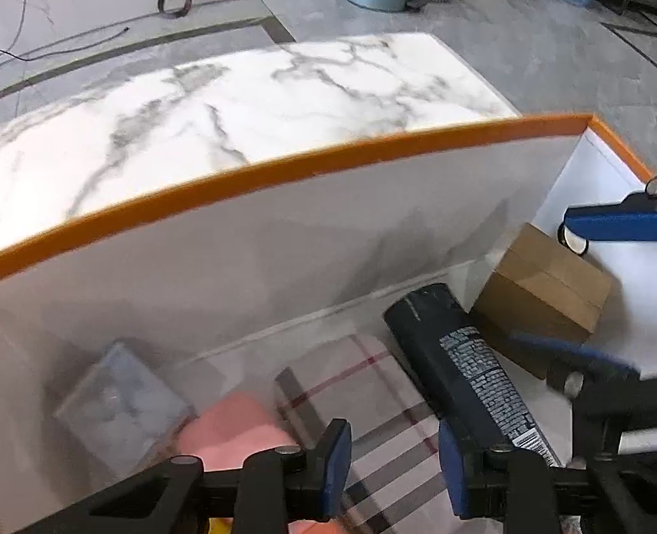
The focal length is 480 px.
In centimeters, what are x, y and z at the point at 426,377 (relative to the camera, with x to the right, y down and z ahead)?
(4.6, 5.2, 21.6)

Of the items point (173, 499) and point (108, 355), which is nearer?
point (173, 499)

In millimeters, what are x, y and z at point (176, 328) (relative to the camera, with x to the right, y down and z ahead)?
(-69, 26, 207)

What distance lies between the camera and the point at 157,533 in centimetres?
6.4

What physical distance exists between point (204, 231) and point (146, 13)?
4.929 feet

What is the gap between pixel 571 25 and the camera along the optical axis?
5.455ft

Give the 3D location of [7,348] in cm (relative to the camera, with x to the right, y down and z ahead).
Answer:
(-12.4, 2.6, 15.0)

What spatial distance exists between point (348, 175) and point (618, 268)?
0.16 metres

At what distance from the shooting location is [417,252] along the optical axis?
0.814 ft

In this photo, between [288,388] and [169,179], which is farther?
[169,179]

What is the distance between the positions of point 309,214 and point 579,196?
15.3 cm

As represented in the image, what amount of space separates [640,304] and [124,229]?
0.24 meters

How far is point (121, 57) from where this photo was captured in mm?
1165

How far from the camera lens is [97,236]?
146 millimetres

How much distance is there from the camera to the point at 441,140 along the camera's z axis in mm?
184

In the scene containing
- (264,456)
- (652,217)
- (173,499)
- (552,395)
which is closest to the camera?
(173,499)

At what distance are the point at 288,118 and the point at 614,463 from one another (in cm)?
33.5

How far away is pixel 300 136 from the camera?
34.9 cm

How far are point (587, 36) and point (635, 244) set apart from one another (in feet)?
6.34

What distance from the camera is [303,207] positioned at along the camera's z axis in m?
0.18

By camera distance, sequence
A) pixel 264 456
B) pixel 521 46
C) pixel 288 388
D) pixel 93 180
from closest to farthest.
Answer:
pixel 264 456 < pixel 288 388 < pixel 93 180 < pixel 521 46

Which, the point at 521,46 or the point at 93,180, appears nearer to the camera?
the point at 93,180

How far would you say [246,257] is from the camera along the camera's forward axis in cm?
19.1
